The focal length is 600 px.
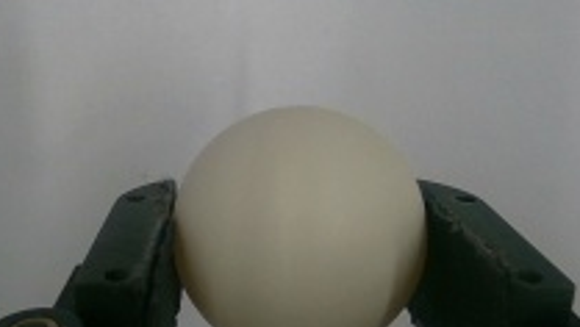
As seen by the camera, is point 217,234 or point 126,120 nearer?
point 217,234

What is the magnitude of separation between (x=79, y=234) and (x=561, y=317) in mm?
132

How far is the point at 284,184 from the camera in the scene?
0.08 meters

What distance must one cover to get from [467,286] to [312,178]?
2.3cm

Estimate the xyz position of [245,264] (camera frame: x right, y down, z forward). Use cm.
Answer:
(-0.6, 1.3, 7.4)

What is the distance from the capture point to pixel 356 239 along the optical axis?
0.247 ft

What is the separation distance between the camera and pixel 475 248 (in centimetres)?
7.5

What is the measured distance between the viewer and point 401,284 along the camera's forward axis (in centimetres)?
8.0

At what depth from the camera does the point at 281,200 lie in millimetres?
75

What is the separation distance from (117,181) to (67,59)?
3.5 centimetres

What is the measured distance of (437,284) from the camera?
0.09m

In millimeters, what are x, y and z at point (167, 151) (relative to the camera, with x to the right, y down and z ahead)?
(-34, -3, 166)

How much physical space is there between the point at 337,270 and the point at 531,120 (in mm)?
128

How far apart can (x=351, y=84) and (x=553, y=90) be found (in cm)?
6.0

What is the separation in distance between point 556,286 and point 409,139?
11.3cm

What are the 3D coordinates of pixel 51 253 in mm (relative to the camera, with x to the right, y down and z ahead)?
(-67, 25, 163)

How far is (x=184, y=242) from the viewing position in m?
0.08

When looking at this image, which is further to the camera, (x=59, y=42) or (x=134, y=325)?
(x=59, y=42)

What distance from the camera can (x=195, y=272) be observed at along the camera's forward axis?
0.08 meters

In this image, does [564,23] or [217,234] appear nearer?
[217,234]

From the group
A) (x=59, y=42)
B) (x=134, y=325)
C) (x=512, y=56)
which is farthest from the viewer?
(x=512, y=56)

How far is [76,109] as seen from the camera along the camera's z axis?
160 mm

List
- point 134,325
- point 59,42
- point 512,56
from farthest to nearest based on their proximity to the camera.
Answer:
point 512,56 > point 59,42 > point 134,325
